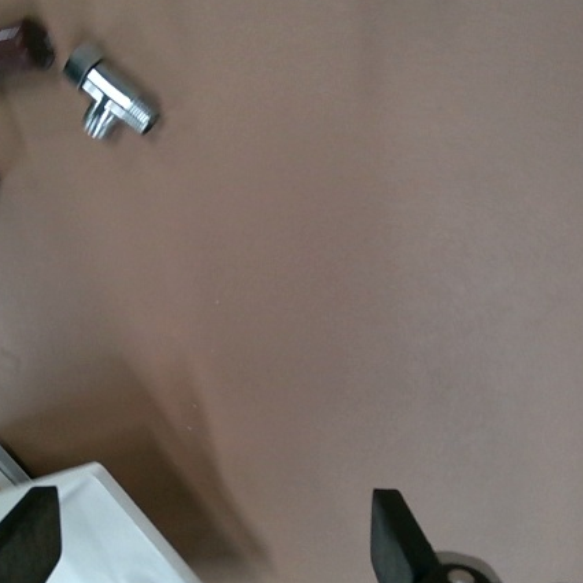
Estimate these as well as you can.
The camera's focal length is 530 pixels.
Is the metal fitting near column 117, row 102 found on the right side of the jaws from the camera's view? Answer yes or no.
No

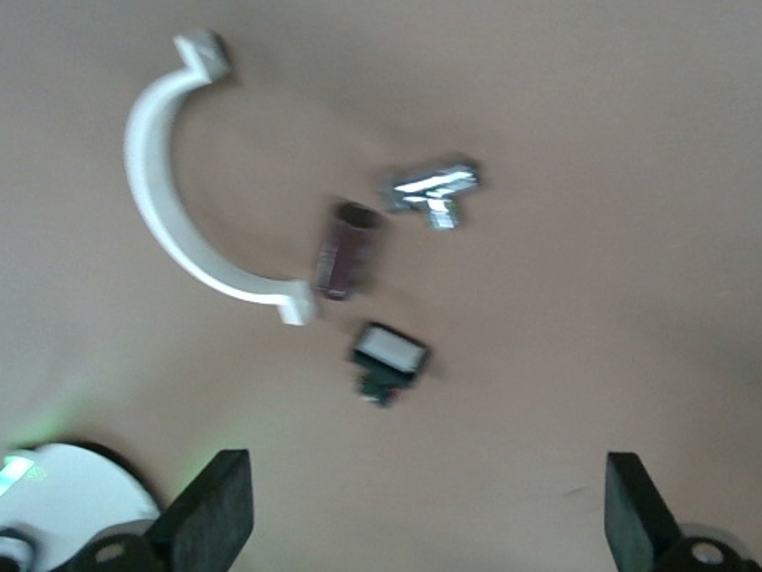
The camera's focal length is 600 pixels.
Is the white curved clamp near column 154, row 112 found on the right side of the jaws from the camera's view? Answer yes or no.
No

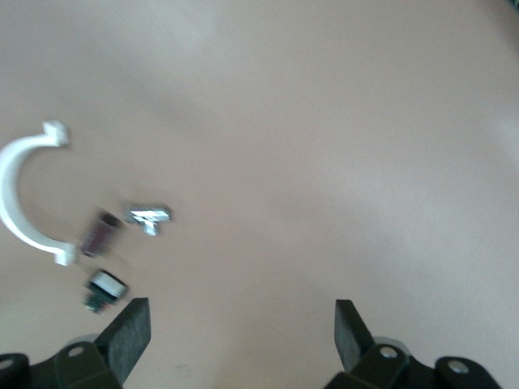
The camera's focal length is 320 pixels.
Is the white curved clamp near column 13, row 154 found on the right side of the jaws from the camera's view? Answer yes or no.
No

